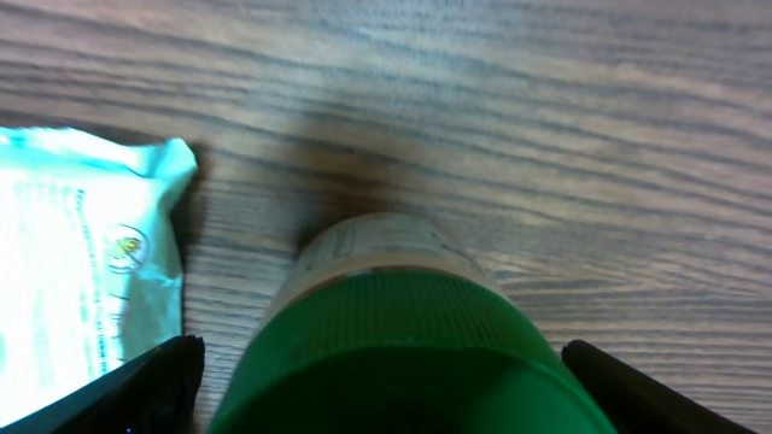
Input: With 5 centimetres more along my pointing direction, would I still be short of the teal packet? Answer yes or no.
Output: No.
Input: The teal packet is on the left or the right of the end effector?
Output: Left.
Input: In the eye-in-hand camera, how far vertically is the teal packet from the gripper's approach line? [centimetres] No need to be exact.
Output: Up: 4 centimetres.
